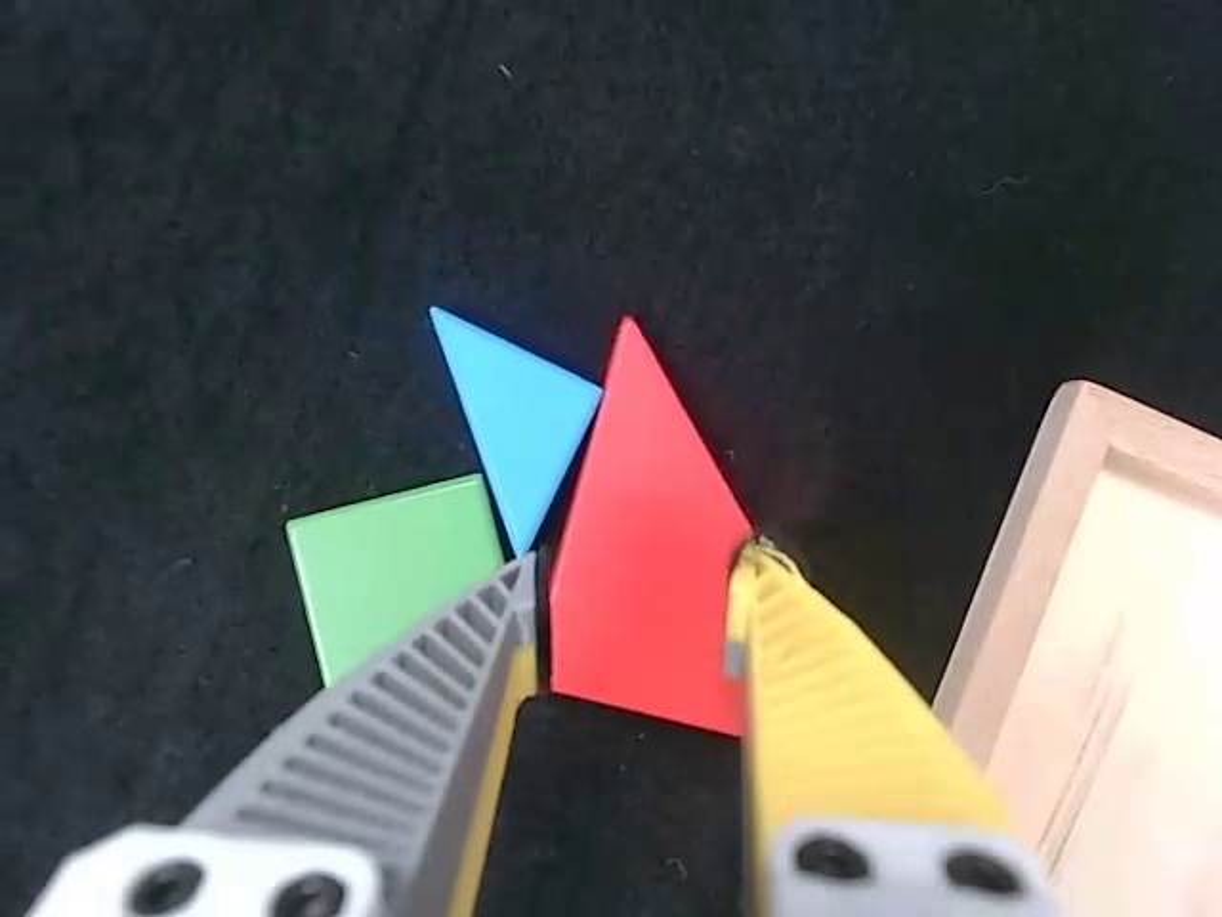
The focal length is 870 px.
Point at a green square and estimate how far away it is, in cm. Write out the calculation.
Position in the image: (392, 572)
Opposite edges: (304, 603), (500, 553)
Size in the image = √((500 - 304)² + (603 - 553)²) = 202 px
Real size ≈ 3.5 cm
Depth = focal length × real size / size in the image = 870 × 3.5 / 202 = 15.1 cm
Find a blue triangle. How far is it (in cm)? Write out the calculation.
Position in the image: (510, 411)
Opposite edges: (471, 432), (599, 388)
Size in the image = √((599 - 471)² + (432 - 388)²) = 135 px
Real size ≈ 2.4 cm
Depth = focal length × real size / size in the image = 870 × 2.4 / 135 = 15.5 cm
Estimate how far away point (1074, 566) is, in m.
0.167
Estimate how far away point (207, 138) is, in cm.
15.8
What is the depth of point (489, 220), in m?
0.162
